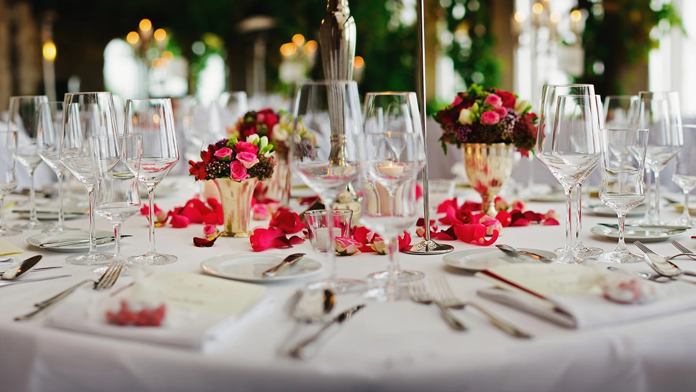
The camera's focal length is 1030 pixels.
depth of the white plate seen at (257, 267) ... 132 centimeters.
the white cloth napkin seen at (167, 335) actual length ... 23 centimeters.
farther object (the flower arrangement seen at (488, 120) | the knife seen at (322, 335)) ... The flower arrangement.
